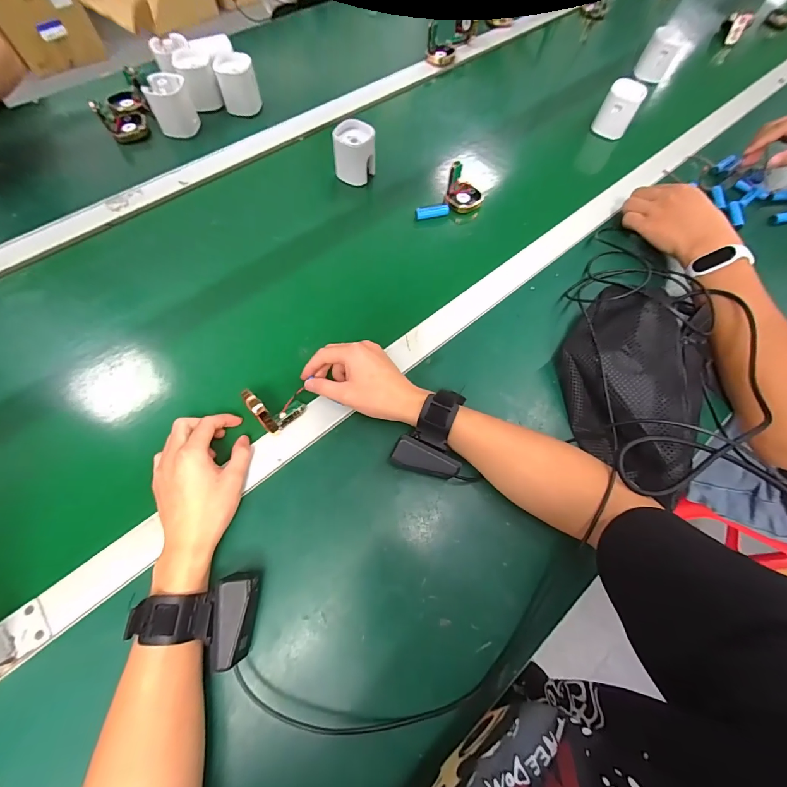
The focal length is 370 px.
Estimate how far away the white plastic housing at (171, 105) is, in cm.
58.6
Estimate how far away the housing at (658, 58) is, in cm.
72.1
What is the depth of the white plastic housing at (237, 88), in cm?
61.1
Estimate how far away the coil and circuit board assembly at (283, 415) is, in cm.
39.6
